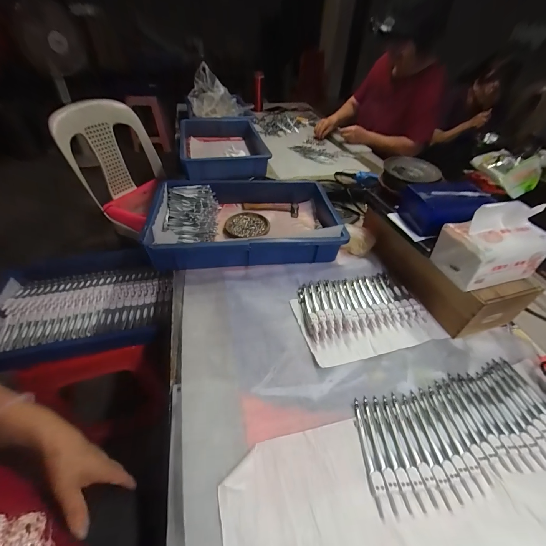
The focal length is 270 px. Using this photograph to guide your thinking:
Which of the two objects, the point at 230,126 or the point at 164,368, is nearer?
the point at 164,368

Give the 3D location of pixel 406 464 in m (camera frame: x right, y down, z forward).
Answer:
(0.169, 0.244, 0.342)

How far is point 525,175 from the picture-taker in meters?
1.257

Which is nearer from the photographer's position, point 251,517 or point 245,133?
point 251,517

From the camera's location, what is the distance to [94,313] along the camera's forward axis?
2.159 feet

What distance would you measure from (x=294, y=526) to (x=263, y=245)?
1.388 feet

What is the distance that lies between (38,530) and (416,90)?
1529mm

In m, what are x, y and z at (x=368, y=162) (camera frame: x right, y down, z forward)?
(0.395, -0.457, 1.115)

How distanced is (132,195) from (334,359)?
1.273m

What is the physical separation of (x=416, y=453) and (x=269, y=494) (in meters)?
0.198

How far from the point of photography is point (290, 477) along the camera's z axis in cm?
32.3

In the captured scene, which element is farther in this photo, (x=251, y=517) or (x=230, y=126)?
(x=230, y=126)

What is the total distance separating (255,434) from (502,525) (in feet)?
0.970

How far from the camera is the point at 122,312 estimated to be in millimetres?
664

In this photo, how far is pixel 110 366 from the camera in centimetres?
65.6

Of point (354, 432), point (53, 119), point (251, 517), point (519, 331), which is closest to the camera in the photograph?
point (251, 517)

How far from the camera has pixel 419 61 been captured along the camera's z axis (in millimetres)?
984

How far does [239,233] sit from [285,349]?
12.71 inches

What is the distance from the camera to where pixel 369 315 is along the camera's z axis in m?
0.498

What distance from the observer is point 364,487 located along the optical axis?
322 millimetres

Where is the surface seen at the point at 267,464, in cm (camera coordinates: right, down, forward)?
(-0.6, 23.5, 32.9)

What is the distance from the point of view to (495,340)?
0.485 metres

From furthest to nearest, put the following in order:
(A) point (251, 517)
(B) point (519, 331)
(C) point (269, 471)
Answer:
(B) point (519, 331)
(C) point (269, 471)
(A) point (251, 517)
